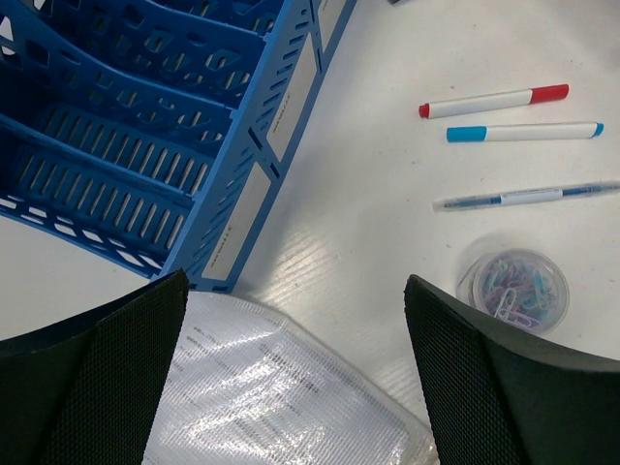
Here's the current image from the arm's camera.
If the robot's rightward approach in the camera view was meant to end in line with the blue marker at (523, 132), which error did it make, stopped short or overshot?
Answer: stopped short
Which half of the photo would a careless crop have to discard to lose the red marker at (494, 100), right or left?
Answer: right
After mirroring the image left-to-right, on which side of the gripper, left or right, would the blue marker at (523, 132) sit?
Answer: left
